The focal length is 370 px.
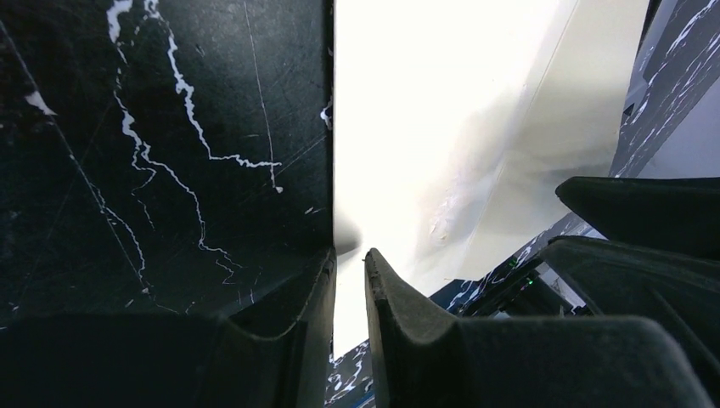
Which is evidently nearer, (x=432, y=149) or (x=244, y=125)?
(x=244, y=125)

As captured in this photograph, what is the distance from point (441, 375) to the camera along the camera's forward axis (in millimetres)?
44

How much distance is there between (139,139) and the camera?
7.7 centimetres

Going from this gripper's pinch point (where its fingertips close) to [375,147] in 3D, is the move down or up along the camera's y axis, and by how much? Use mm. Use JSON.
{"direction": "up", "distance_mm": 38}

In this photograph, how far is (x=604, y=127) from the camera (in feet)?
0.57

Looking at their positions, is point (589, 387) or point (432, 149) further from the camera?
point (432, 149)

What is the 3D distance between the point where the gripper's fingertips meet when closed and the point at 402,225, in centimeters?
3.3

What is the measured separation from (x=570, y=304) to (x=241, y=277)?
424mm

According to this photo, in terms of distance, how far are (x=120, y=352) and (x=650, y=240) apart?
217mm

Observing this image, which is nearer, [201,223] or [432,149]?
[201,223]

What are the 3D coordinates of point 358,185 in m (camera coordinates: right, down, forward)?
(0.002, -0.008, 0.132)

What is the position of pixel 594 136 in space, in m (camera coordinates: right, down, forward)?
(0.118, -0.035, 0.178)

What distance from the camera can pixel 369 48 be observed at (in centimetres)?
9.7

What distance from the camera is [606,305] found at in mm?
149

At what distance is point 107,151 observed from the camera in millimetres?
75

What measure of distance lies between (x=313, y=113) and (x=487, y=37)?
0.07m

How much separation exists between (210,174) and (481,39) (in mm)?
96

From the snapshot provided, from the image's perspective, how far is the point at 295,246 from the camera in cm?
13.4

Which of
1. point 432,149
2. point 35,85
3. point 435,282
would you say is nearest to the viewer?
point 35,85

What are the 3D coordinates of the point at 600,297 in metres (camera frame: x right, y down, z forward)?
(0.102, 0.037, 0.149)

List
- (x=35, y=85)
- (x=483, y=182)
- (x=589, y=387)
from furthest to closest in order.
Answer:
(x=483, y=182) → (x=35, y=85) → (x=589, y=387)

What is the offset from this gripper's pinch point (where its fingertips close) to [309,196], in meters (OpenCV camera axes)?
(-0.012, -0.021, -0.028)

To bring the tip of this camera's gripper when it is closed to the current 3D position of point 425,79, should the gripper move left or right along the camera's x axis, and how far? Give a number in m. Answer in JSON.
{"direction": "right", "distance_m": 0.026}

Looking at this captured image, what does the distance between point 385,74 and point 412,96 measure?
1.6cm

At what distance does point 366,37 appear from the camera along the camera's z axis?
9.4 cm

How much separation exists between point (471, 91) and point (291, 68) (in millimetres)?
77

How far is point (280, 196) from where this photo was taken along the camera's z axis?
0.372 feet
